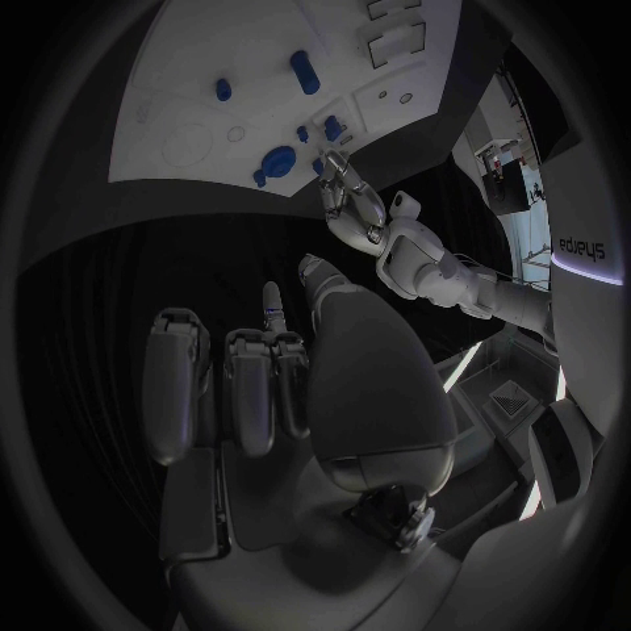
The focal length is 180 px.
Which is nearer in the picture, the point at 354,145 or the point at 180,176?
the point at 180,176

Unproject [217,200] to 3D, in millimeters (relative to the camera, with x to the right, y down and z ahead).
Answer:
(-187, -184, 288)

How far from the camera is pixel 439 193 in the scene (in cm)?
93.6

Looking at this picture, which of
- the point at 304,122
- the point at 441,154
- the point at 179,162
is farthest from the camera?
the point at 441,154

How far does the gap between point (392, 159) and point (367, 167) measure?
3.29 inches

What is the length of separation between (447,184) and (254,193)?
1388 mm

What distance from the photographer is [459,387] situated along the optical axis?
1987 millimetres

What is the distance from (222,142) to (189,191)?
9.7 centimetres

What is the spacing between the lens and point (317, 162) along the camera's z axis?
1.006 feet

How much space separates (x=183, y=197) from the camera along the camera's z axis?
219 mm

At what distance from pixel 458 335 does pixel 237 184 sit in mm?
1510

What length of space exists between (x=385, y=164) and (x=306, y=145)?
32.2 cm

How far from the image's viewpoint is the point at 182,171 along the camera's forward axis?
16.7 centimetres

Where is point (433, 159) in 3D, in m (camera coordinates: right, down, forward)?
(0.440, -0.458, 0.452)

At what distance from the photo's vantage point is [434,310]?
1058 mm

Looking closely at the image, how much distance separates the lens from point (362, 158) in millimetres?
362

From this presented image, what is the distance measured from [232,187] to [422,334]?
50.46 inches

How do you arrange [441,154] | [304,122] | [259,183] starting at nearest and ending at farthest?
1. [304,122]
2. [259,183]
3. [441,154]

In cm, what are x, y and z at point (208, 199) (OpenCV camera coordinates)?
(-19.6, -17.7, 26.7)

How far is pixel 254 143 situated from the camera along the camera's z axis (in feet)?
0.654

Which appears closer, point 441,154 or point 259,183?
point 259,183

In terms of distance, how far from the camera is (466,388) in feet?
6.535

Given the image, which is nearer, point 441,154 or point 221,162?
point 221,162
